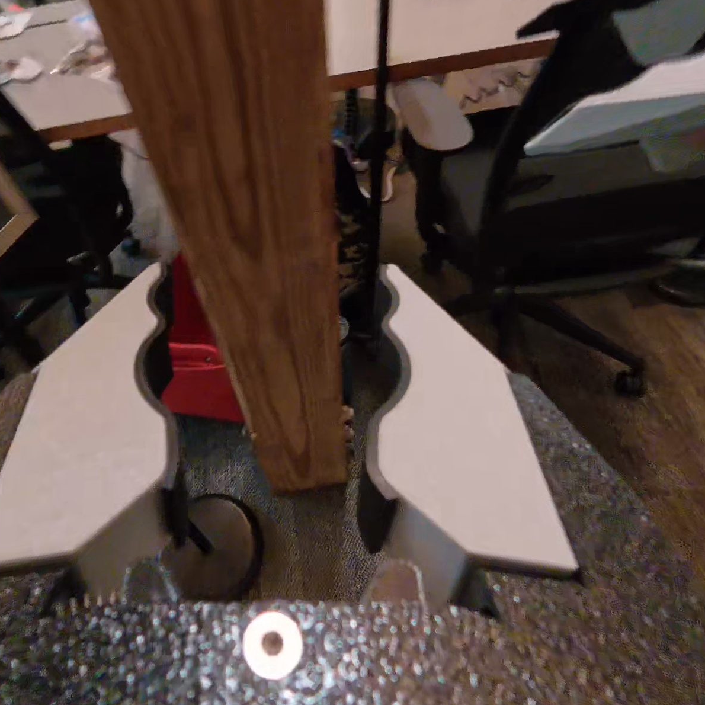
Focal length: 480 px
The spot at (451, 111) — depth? 85.4 cm.
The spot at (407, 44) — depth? 95.6 cm.
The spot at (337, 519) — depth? 115.8 cm.
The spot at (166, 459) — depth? 7.3 cm.
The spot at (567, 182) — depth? 81.6 cm.
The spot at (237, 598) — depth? 103.9 cm.
